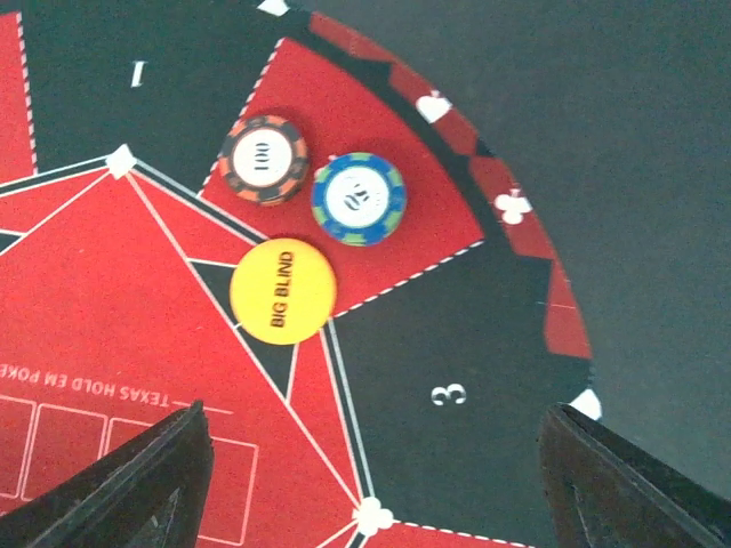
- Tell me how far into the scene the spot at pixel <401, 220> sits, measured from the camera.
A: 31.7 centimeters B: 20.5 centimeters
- B
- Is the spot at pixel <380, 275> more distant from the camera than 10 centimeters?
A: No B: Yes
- B
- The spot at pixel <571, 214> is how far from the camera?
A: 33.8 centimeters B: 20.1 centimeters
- B
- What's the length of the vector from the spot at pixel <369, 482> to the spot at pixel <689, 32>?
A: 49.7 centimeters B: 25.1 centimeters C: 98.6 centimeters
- B
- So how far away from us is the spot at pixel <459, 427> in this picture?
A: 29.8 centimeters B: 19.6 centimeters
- B
